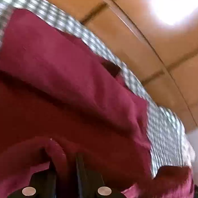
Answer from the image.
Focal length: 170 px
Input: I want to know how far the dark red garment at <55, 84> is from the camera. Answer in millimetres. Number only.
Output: 255
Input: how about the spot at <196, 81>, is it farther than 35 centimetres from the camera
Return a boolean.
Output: true
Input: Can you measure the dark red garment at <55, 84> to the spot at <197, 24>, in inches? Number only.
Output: 23.8
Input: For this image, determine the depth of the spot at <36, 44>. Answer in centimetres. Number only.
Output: 25.7
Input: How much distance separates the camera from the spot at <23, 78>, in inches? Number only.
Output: 8.5
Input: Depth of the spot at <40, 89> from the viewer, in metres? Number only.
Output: 0.236
